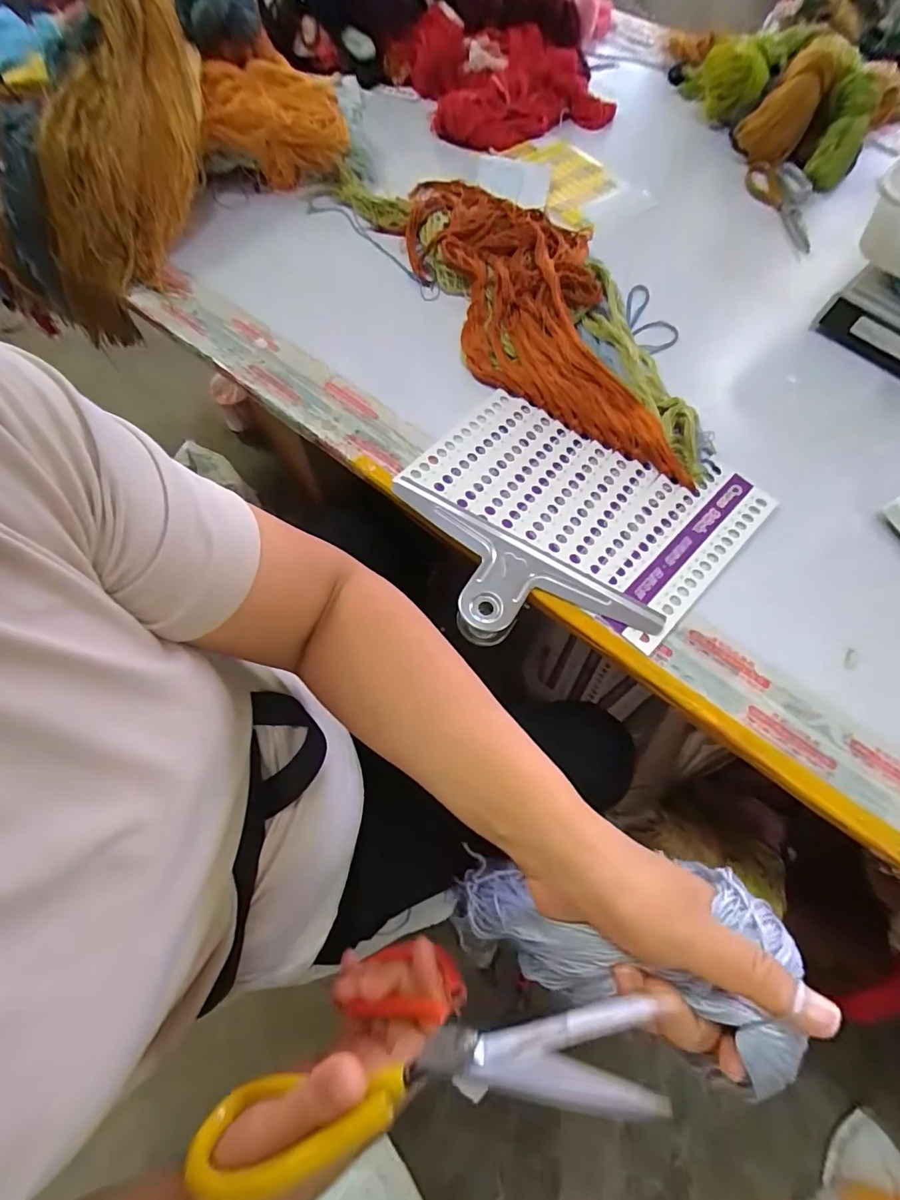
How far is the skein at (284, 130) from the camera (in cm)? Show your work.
Opposite edges: (201, 134), (349, 135)
True size ≈ 21.7 cm
Apparent size = sqrt((349 - 201)^2 + (135 - 134)^2) = 148 px
Focal length ≈ 490 px
Distance from the camera = focal length * true size / apparent size = 490 * 21.7 / 148 = 71.8 cm
